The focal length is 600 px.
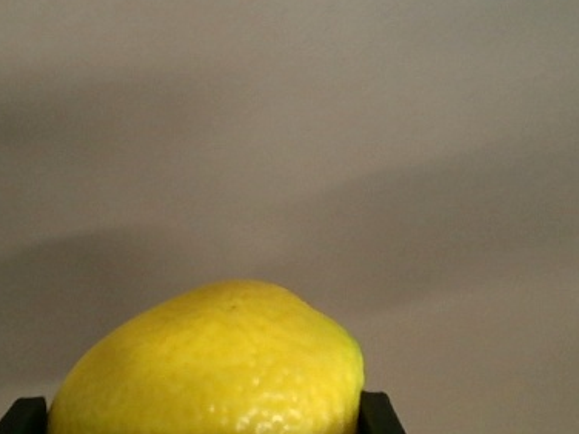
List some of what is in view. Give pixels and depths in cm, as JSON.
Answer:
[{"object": "lemon", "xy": [205, 417], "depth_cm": 12.8}]

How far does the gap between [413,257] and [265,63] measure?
4.49 inches

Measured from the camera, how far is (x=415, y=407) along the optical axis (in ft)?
1.032

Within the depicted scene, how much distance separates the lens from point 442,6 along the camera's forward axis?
249 millimetres

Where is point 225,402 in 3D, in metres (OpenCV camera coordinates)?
(-0.014, 0.040, 0.129)

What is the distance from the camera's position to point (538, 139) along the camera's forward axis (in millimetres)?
275

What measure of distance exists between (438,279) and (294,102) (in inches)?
4.36

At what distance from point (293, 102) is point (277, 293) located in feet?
0.381

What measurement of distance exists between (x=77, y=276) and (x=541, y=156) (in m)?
0.217

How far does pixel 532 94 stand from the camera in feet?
0.878

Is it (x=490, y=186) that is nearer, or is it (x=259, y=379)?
(x=259, y=379)

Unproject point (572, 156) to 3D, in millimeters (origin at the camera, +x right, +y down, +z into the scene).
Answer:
(128, -28, 280)

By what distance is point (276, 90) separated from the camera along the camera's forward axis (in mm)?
250

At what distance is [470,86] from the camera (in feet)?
0.861

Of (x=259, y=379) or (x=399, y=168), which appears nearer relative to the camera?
(x=259, y=379)

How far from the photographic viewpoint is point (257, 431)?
129 millimetres

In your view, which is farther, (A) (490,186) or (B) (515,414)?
(B) (515,414)

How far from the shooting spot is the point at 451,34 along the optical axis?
25.3cm
